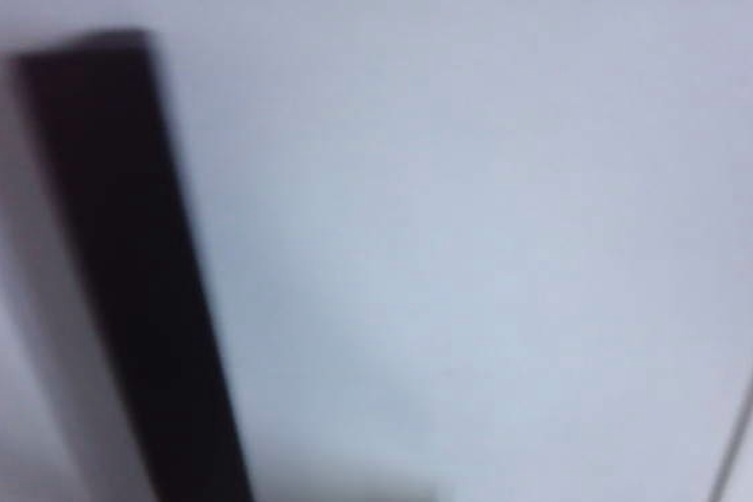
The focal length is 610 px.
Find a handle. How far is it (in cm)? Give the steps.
Pixel: (143, 328)
Endpoints: (110, 358), (213, 329)
Size in pixels = sqrt((213 - 110)**2 + (358 - 329)**2) = 107 px
True size ~ 1.6 cm
Depth = focal length * true size / size in pixels = 610 * 1.6 / 107 = 9.1 cm
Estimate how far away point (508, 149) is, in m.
0.086
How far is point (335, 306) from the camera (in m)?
0.094
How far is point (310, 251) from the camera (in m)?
0.089
